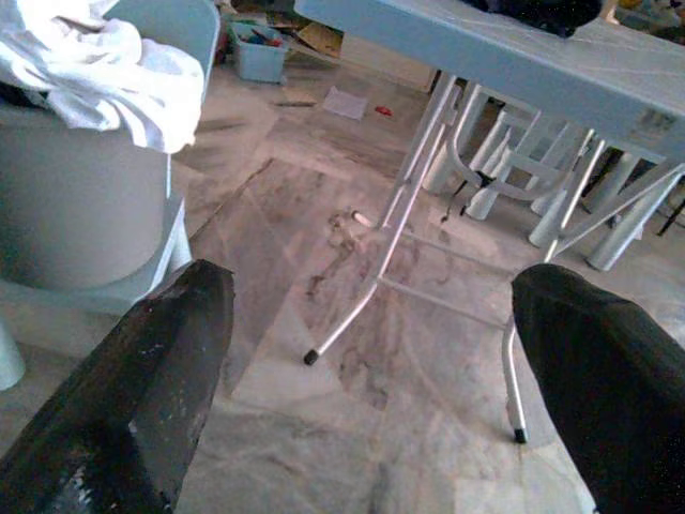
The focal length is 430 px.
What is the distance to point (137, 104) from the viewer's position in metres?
0.387

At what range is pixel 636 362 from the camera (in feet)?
0.211

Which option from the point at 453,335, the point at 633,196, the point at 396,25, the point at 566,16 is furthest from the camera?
the point at 453,335

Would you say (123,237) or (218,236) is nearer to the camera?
(123,237)

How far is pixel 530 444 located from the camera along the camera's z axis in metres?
0.939

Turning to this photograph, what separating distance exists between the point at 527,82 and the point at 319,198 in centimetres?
101.4

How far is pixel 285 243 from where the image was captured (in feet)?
3.914

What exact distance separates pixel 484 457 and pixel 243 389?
1.672 feet

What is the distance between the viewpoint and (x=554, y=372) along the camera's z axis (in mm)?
84

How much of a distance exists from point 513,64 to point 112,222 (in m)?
0.476

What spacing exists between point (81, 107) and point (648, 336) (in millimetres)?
425

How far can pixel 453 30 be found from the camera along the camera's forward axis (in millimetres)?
402

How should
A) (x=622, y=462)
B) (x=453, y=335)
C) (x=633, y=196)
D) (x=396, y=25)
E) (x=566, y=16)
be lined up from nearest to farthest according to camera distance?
(x=622, y=462) < (x=396, y=25) < (x=566, y=16) < (x=633, y=196) < (x=453, y=335)

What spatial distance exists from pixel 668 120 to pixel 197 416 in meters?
0.470

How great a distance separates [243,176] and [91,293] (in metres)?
0.835

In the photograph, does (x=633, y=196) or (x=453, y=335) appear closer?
(x=633, y=196)

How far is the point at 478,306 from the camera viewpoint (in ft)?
3.986

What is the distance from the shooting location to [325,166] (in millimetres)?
1542

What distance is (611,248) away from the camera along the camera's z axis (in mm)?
1463

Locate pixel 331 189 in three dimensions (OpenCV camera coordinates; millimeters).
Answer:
(-43, -206, 1447)

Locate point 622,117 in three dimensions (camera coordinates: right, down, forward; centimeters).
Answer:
(25.3, -12.2, 39.7)

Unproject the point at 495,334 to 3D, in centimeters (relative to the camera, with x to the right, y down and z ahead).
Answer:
(39.6, 21.9, 114.6)

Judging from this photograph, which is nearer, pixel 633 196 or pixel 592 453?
pixel 592 453
